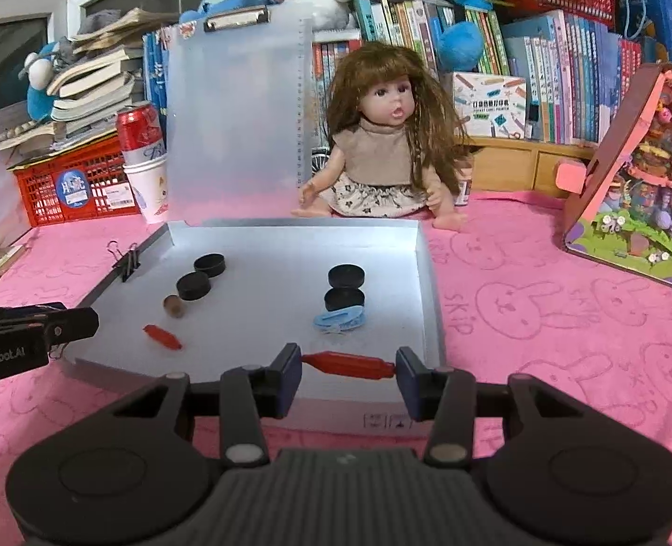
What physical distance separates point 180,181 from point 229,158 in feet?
0.28

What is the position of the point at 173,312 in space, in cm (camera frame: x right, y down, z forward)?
(-14.4, 3.5, 28.3)

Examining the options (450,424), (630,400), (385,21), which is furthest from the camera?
(385,21)

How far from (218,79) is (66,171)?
14.47 inches

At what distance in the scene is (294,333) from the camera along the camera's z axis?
26.9 cm

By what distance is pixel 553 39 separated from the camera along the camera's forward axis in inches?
14.65

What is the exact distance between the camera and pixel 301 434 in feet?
0.64

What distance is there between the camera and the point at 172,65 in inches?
16.75

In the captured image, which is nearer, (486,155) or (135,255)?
(135,255)

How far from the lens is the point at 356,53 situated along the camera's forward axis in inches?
14.42

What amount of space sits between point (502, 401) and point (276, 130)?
17.47 inches

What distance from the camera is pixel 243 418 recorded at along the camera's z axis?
2.72 inches

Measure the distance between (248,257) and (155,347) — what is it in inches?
5.76

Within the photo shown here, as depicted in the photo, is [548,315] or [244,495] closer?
[244,495]

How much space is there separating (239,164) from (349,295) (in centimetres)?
27.7

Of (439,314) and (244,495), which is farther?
(439,314)

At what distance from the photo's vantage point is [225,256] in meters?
0.37

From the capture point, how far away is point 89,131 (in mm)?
443

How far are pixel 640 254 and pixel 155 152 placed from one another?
65.5 centimetres

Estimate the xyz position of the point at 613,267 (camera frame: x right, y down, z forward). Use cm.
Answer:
(32.6, -0.6, 31.6)

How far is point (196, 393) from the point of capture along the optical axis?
8.5cm

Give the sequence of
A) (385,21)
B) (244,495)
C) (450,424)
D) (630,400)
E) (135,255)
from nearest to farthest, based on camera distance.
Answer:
(244,495) < (450,424) < (630,400) < (135,255) < (385,21)

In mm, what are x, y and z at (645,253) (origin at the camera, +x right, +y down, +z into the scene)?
(360, -22, 288)
